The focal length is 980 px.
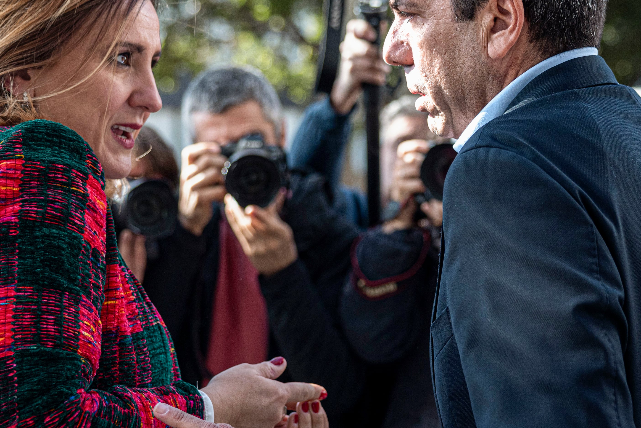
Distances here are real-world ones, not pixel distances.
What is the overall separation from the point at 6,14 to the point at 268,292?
149 centimetres

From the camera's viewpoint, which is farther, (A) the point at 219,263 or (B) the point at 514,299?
(A) the point at 219,263

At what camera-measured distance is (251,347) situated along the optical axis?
311 cm

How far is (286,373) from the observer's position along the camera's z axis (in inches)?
124

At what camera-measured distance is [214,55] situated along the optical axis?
18.2m

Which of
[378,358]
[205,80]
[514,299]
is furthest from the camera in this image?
[205,80]

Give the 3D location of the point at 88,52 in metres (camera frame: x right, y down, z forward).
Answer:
(-0.41, -0.29, 1.72)

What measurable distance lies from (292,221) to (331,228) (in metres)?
0.14

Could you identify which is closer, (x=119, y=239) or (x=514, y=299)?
(x=514, y=299)

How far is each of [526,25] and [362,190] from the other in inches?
144

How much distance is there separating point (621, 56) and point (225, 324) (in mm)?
15280

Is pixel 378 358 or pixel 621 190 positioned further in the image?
pixel 378 358

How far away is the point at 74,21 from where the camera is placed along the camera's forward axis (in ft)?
5.60

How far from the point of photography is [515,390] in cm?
132

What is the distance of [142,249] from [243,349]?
1.48 ft

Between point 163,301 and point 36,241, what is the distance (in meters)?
1.67

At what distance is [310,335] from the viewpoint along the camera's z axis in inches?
117

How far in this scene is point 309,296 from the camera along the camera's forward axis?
3.02 m

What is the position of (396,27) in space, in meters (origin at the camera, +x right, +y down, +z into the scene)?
(0.13, -0.32, 1.72)

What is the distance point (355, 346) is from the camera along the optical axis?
3006mm

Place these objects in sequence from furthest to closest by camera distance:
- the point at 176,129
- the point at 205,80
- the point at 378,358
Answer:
the point at 176,129, the point at 205,80, the point at 378,358

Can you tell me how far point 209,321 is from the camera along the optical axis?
313cm

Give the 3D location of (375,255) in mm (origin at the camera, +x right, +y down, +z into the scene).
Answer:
(167, 127, 3015)
